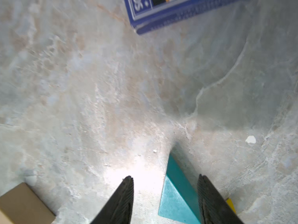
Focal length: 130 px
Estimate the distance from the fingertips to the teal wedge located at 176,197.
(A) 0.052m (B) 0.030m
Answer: B
